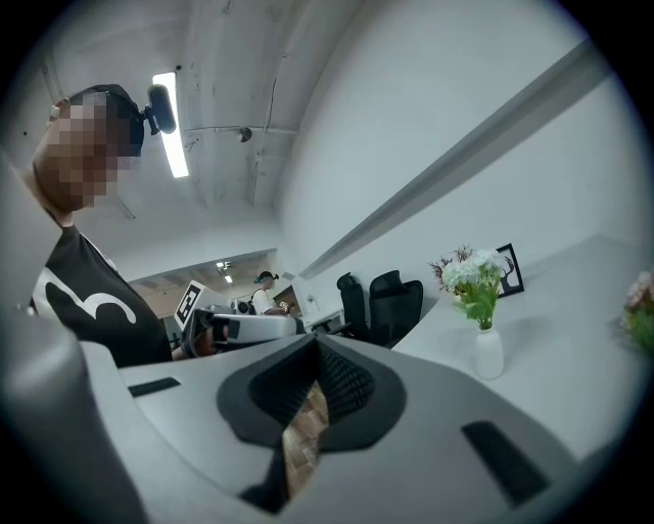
Depth to pixel (276,177), please. Roughly is fine. 239 cm.
What depth would a depth sensor at the camera report for pixel (280,332)? Roughly is fine. 13 cm.
How far away does pixel (371,215) sit from the point where this was shot? Roughly is fine. 116 cm.
